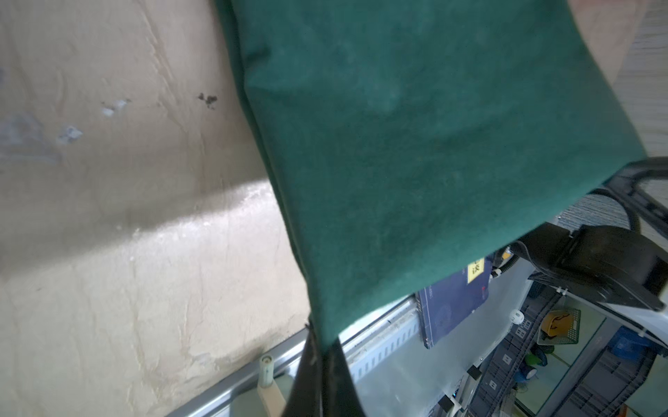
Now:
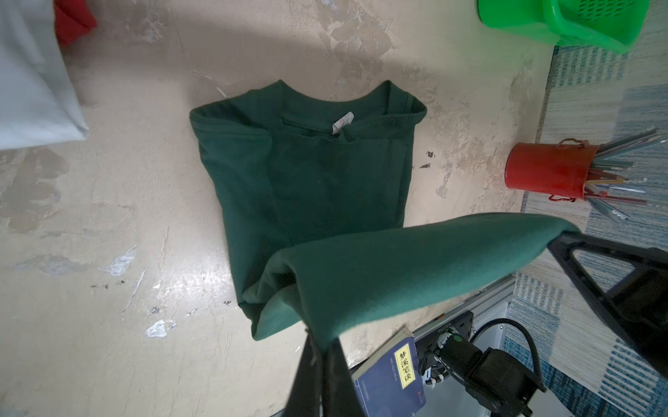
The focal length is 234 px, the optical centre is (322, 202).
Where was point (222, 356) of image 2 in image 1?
[218, 229]
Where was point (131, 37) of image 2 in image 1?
out of view
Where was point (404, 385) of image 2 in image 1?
[470, 278]
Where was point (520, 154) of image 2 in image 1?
out of view
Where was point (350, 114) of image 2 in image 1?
out of view
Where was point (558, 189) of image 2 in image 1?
out of view
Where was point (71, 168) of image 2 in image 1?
out of view
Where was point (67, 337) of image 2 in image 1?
out of view
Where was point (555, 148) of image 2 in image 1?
out of view
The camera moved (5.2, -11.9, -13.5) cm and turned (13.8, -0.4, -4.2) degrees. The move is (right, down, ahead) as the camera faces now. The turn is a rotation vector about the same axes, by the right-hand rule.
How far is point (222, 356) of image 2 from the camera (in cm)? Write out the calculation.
In image 1: (218, 229)
Lens distortion: small, but non-square pixels can throw off triangulation
Depth ≈ 26.1 cm
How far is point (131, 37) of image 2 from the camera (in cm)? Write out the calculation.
In image 1: out of view, so can't triangulate
Depth ≈ 17.3 cm
